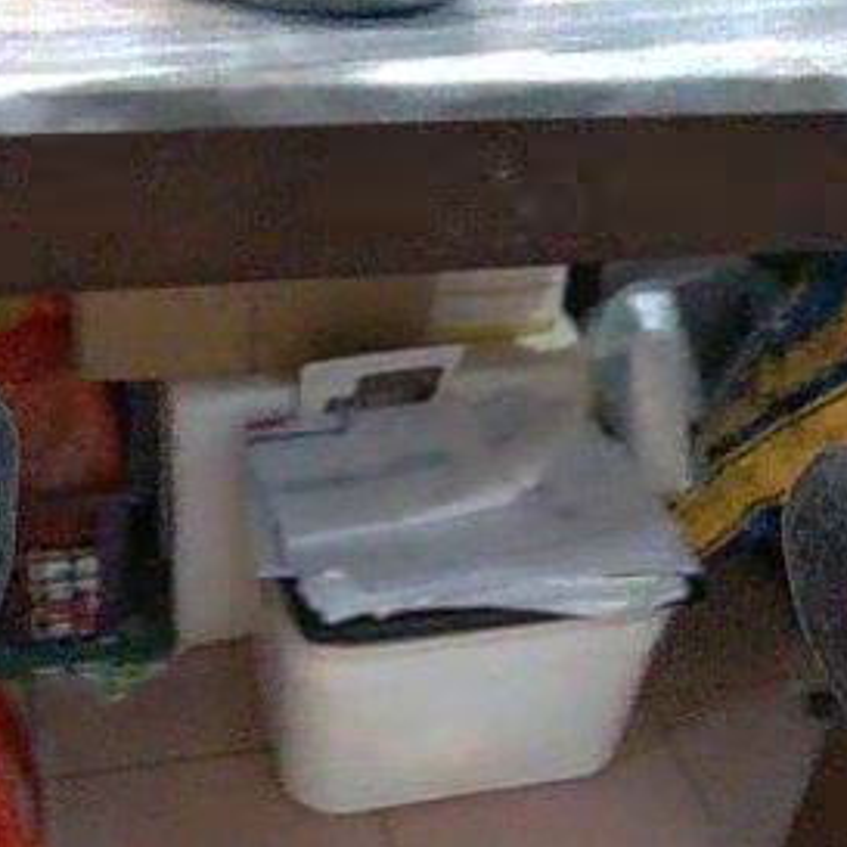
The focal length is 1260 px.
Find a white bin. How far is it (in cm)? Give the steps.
Position in the image: (525, 705)
Opposite edges: (265, 697), (624, 717)
Span in pixels = sqrt((624 - 265)^2 + (717 - 697)^2) = 360 px
Physical span ≈ 29.3 cm
Distance from the camera = focal length * physical span / span in pixels = 1260 * 29.3 / 360 = 102.5 cm
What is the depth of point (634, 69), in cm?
47.1
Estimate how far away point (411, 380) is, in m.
1.065
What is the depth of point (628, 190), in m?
0.509
